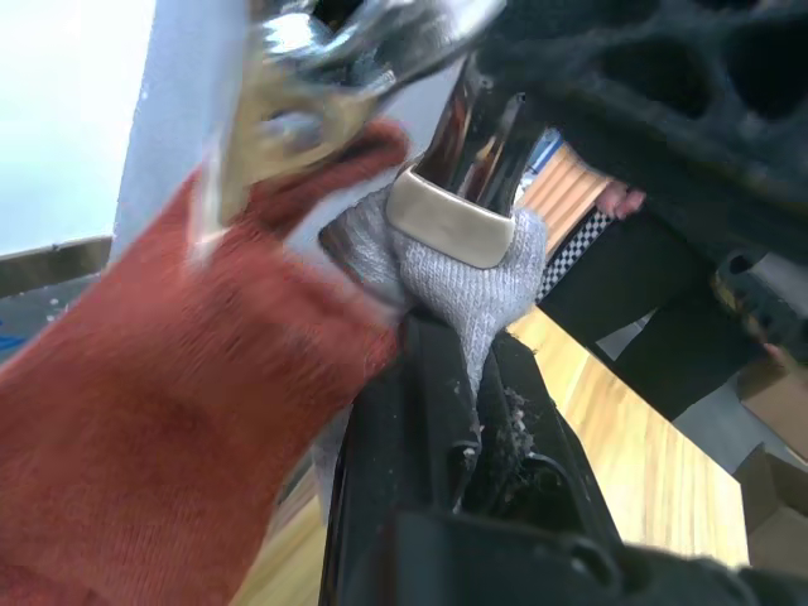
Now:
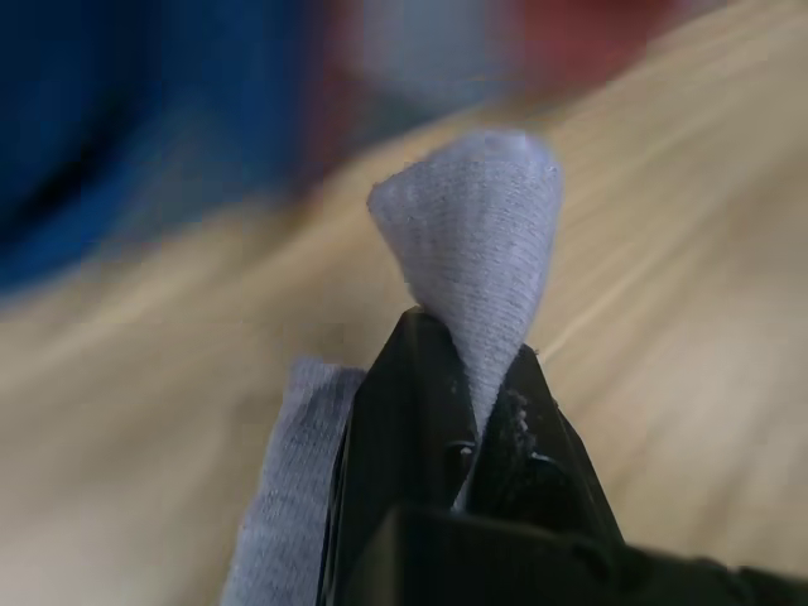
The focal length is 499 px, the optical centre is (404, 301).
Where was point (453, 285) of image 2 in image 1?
moved
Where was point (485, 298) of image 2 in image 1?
moved
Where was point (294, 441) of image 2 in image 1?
moved
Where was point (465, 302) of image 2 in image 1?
moved
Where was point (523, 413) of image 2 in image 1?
on the gripper
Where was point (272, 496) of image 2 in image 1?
moved
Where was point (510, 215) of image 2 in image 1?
moved
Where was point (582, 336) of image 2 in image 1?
out of view
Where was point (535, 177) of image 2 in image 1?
moved
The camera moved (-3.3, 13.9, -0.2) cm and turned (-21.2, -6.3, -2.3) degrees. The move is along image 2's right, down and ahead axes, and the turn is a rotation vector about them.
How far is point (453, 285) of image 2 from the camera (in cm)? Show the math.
Same point in image 1: it moved, so can't triangulate
Estimated depth ≈ 7.0 cm
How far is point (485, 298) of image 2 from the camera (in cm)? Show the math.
Same point in image 1: it moved, so can't triangulate
Estimated depth ≈ 6.8 cm
